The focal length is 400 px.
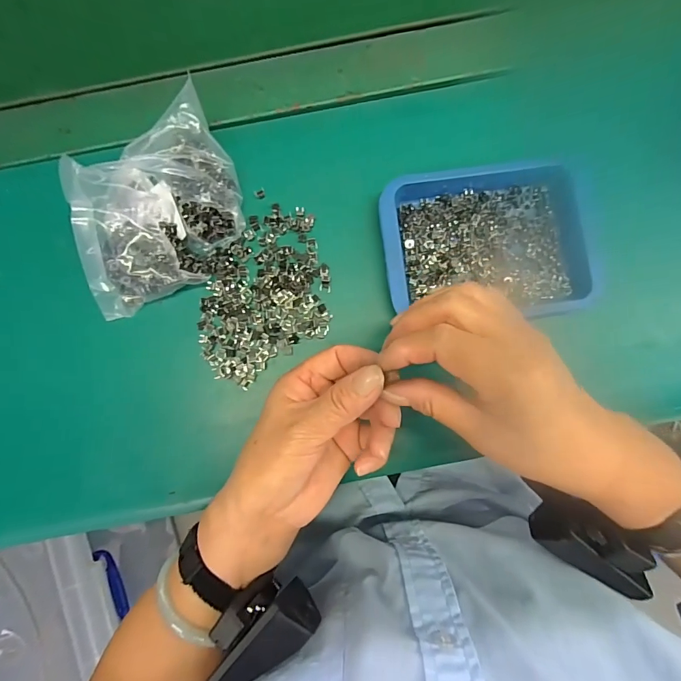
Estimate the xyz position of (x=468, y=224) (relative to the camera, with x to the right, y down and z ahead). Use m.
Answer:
(0.101, -0.092, 0.314)

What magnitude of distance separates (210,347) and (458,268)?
0.671ft

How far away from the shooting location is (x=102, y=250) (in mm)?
288

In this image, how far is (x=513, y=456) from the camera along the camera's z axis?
0.200m

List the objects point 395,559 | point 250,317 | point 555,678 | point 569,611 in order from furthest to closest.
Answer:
point 250,317 → point 395,559 → point 569,611 → point 555,678

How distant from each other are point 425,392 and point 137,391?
0.851m

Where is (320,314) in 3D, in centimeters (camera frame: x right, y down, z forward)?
(-1.6, -2.0, 31.2)

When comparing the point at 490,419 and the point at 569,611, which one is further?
the point at 569,611

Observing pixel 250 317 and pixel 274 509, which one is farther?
pixel 250 317

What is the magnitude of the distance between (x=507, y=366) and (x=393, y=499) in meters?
0.253

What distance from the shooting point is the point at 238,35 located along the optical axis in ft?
1.178

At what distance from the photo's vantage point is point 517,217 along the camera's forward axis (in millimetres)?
315

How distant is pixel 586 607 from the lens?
0.726 ft

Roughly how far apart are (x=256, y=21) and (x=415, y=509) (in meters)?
0.478

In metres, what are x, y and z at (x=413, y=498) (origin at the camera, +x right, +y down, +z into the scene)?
(0.073, 0.158, 0.396)

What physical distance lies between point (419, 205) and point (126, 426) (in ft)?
2.725

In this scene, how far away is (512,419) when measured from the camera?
0.628ft

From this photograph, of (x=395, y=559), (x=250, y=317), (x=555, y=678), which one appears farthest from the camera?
(x=250, y=317)

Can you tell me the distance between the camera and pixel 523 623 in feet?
0.723

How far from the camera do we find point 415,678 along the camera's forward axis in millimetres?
187

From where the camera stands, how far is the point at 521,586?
24.4 centimetres

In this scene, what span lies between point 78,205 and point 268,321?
0.492ft
